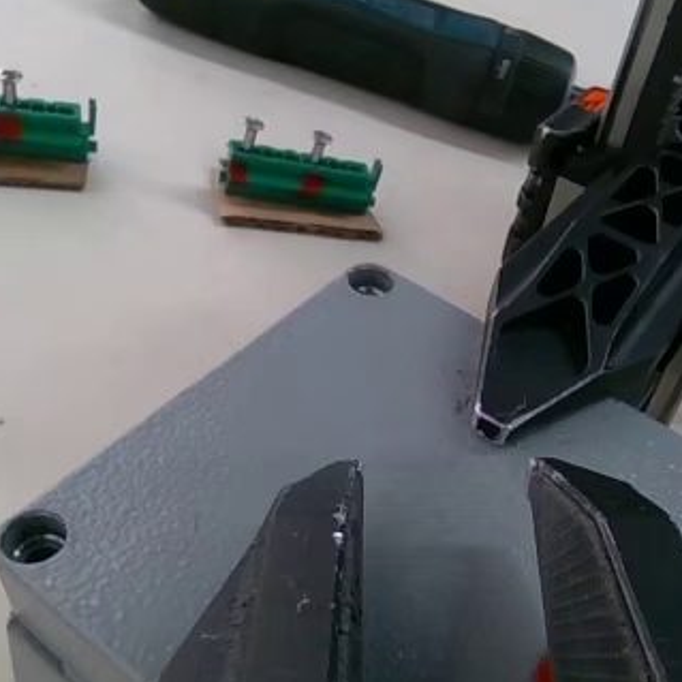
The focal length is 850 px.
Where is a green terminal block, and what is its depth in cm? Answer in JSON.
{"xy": [259, 174], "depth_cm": 24.9}
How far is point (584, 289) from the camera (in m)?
0.128
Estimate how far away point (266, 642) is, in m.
0.065
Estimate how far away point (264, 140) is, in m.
0.289
